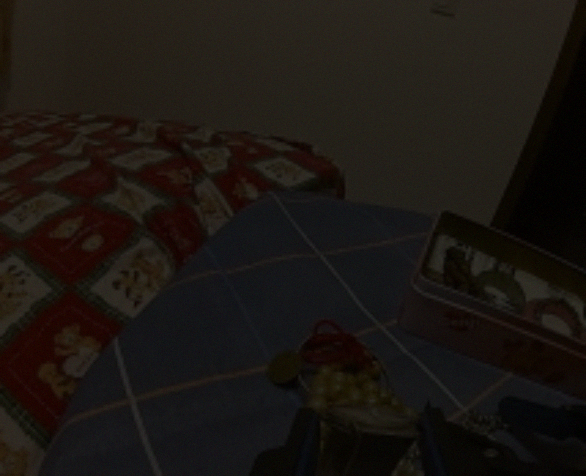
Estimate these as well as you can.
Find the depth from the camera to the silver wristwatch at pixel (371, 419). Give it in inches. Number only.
4.2
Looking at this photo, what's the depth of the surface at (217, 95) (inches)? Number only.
61.5
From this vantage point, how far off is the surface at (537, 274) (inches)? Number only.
13.4
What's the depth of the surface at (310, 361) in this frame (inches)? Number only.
8.6
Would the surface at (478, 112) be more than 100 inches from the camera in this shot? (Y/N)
N
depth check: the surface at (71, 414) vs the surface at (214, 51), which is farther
surface at (214, 51)
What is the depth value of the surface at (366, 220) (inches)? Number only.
15.5
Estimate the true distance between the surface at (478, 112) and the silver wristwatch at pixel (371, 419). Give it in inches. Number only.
54.4
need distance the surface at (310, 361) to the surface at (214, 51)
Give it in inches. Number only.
62.2
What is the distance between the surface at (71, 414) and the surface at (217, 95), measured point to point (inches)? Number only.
62.3
